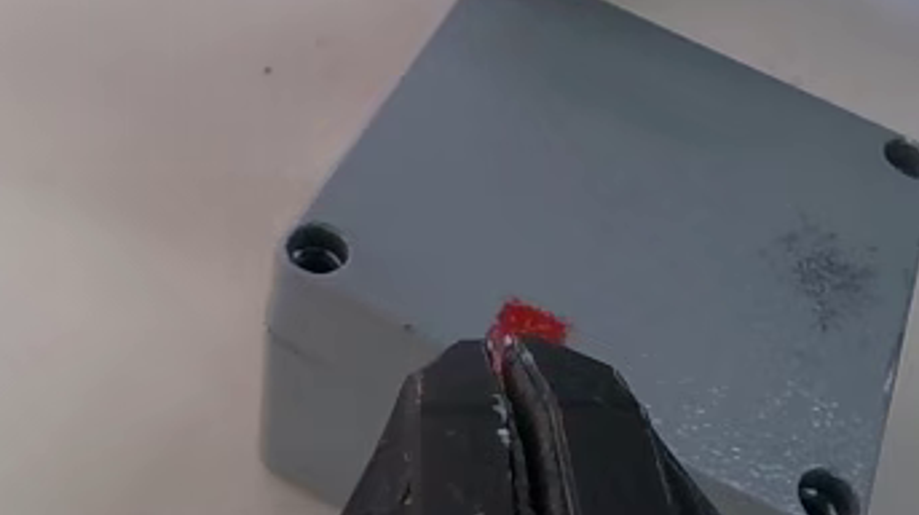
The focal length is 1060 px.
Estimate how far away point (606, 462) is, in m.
0.071
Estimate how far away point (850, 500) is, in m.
0.122
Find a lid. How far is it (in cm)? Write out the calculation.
Pixel: (668, 226)
Edge pixels: (385, 106), (893, 361)
Size in the image = sqrt((893 - 385)^2 + (361 - 106)^2) = 568 px
Physical size: about 7.4 cm
Distance from the camera = focal length * physical size / size in the image = 1060 * 7.4 / 568 = 13.8 cm
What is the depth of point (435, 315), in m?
0.126
